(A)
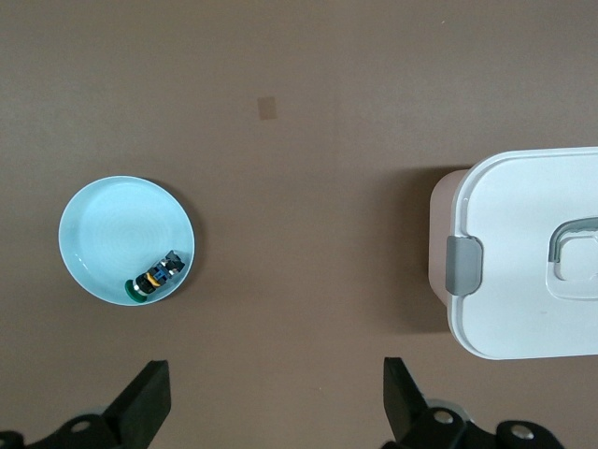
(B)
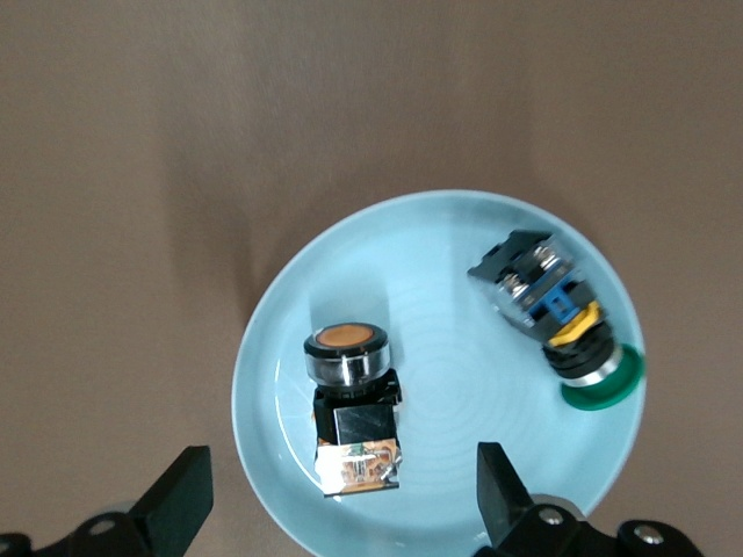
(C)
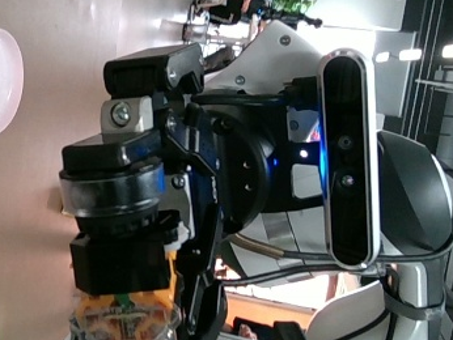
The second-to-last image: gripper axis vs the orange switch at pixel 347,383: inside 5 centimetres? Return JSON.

{"answer": true}

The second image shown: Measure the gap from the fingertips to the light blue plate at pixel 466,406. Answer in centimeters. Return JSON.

{"answer_cm": 7.7}

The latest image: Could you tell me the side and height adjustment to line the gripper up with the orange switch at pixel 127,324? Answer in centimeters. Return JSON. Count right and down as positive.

{"right_cm": 0.2, "down_cm": -0.9}

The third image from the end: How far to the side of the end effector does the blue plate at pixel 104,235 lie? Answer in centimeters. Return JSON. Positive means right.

{"right_cm": -27.4}

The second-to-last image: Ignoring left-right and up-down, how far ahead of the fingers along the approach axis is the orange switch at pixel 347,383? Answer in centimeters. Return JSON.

{"answer_cm": 1.7}

